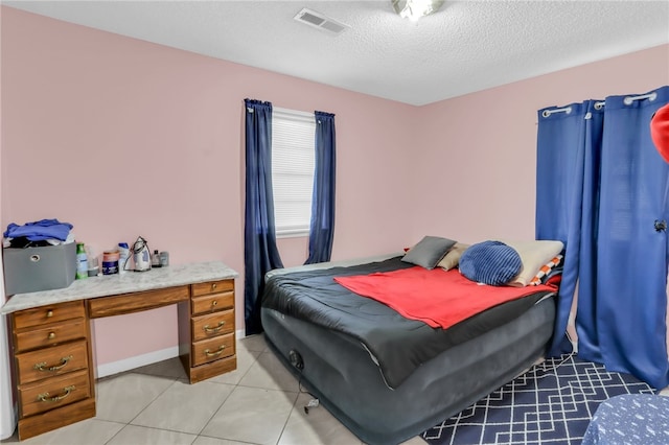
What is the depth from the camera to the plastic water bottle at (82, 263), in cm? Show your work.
Edges: (82, 242), (82, 279)
Physical size across the view: about 24.4 cm
Size in pixels = 279 - 242 = 37 px
Focal length: about 330 px
Distance = focal length * physical size / size in pixels = 330 * 24.4 / 37 = 217.6 cm
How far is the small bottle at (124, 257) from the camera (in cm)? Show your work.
Edges: (122, 242), (124, 271)
Physical size across the view: about 21.5 cm
Size in pixels = sqrt((124 - 122)^2 + (271 - 242)^2) = 29 px
Distance = focal length * physical size / size in pixels = 330 * 21.5 / 29 = 244.7 cm
